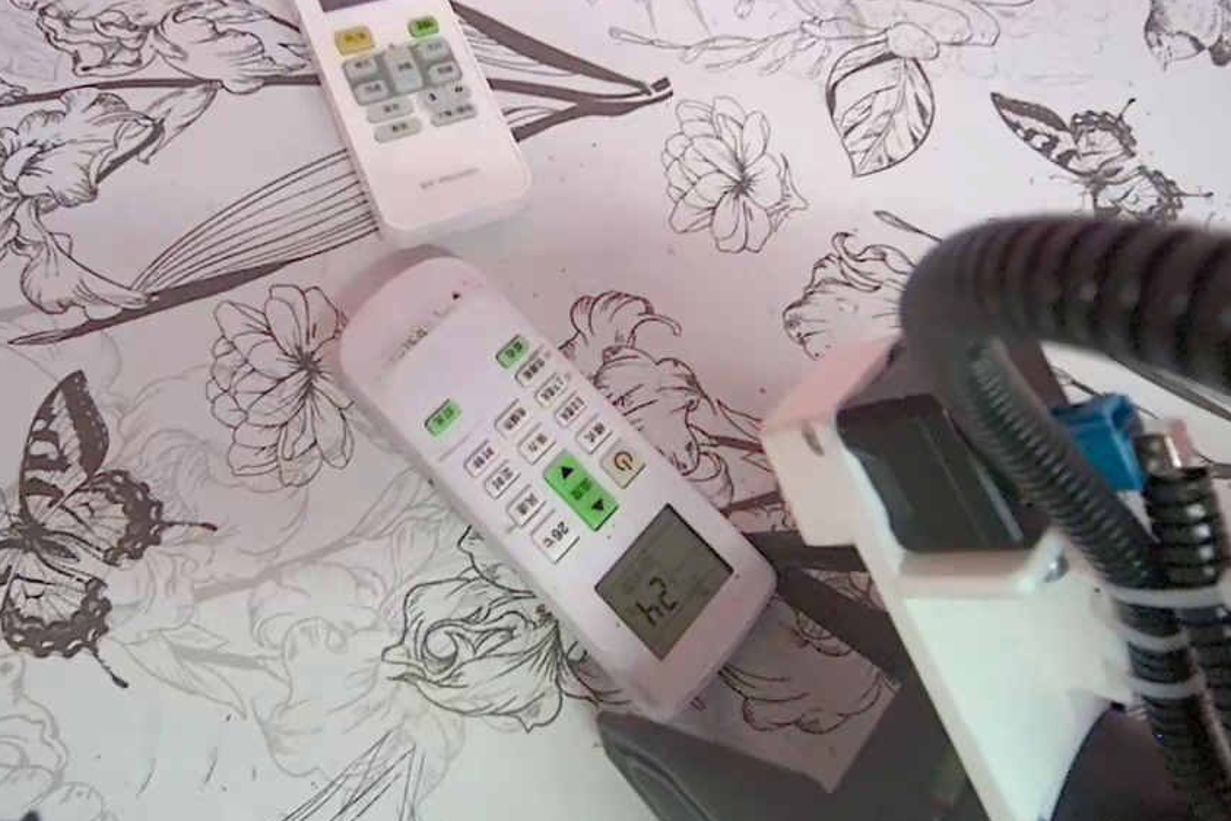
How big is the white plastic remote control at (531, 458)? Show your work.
Physical span: about 14.6 cm
Opposite edges: (372, 296), (725, 657)
Apparent span = sqrt((725 - 372)^2 + (657 - 296)^2) = 505 px
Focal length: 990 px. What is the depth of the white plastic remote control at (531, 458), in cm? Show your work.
Depth = focal length * physical span / apparent span = 990 * 14.6 / 505 = 28.6 cm
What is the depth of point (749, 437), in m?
0.33
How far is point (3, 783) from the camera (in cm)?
25.5
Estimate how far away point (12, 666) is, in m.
0.27
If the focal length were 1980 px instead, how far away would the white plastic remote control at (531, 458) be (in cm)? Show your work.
Depth = focal length * physical span / apparent span = 1980 * 14.6 / 505 = 57.2 cm
